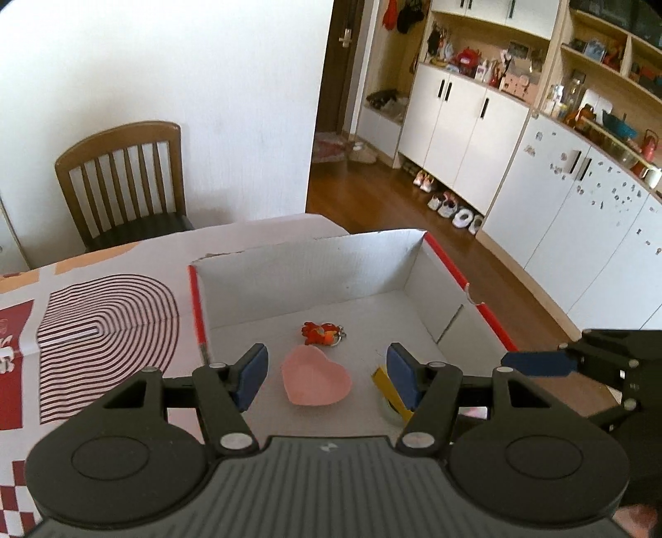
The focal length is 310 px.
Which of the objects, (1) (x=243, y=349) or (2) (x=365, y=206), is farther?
(2) (x=365, y=206)

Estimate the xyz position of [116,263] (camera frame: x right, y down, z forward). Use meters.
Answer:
(-0.328, -0.019, 0.399)

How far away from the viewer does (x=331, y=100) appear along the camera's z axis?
8.699ft

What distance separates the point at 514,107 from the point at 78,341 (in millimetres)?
2102

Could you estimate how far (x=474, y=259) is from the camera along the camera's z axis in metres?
1.817

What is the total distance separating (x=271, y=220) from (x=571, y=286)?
1730 mm

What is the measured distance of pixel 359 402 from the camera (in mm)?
317

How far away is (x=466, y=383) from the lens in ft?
0.284

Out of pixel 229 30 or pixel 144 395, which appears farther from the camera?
pixel 229 30

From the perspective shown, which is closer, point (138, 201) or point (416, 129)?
point (138, 201)

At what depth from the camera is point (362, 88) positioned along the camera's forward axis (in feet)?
8.269

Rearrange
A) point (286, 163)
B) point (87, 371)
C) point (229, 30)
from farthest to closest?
1. point (286, 163)
2. point (229, 30)
3. point (87, 371)

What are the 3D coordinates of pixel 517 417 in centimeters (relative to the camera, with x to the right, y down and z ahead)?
(4.7, 3.5, 6.1)

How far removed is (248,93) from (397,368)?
3.581ft

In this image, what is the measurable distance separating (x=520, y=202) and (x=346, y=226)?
1.093m

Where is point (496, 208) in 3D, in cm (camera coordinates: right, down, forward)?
(107.5, -42.9, 174.9)

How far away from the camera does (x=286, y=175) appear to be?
125.0cm

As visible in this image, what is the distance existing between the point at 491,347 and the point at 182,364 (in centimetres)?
34.0

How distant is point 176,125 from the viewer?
0.834 meters

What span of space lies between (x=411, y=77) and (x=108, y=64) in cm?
239.9

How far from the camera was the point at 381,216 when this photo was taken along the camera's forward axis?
2.008m

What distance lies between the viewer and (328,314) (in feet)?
1.298

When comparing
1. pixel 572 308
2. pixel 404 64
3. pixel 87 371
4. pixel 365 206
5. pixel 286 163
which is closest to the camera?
pixel 87 371
